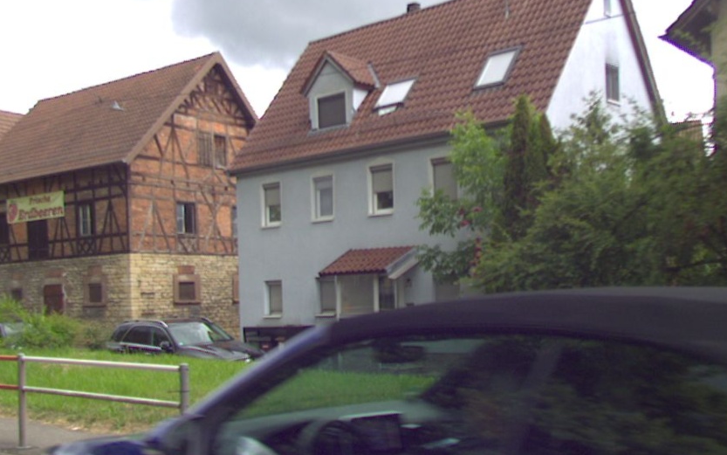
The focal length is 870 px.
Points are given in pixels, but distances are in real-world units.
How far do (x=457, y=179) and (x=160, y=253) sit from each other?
640 inches

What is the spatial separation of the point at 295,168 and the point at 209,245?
10426 mm

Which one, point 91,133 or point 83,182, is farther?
point 91,133

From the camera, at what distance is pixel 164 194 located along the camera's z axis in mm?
33525

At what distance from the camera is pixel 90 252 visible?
33.3 meters

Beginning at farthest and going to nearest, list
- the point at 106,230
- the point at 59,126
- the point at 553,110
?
1. the point at 59,126
2. the point at 106,230
3. the point at 553,110

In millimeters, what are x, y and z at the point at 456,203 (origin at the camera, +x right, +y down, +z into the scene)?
(2134, -535, 20138)

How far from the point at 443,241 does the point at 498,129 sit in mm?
3099

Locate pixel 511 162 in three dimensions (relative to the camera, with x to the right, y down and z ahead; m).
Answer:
(3.15, -1.31, 18.78)

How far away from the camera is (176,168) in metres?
34.2

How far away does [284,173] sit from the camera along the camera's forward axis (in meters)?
26.4

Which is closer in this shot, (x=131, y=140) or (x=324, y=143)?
(x=324, y=143)

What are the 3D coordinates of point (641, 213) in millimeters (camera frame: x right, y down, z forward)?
(2702, -123, 8633)

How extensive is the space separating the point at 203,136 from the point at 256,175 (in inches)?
361

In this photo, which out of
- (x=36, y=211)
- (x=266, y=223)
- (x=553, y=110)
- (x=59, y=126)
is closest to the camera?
(x=553, y=110)

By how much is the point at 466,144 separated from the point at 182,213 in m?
17.5

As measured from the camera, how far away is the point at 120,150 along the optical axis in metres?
32.4

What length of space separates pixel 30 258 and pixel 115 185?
609 centimetres

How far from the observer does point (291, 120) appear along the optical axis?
2767 cm

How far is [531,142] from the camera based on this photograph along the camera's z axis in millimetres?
18337

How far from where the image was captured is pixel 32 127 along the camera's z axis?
132 feet

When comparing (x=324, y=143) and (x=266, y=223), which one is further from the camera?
(x=266, y=223)

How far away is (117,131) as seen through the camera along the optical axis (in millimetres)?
34353
